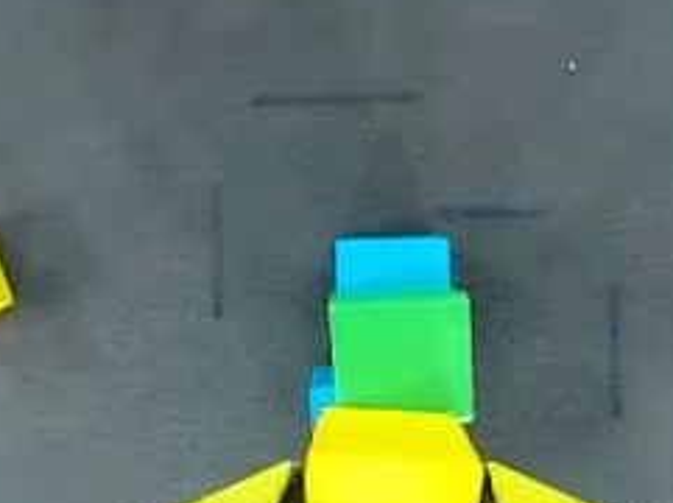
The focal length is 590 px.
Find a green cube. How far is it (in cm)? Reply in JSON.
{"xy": [400, 345], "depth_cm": 12.5}
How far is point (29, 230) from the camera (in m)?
0.167
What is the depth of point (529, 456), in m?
0.189
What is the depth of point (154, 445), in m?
0.174
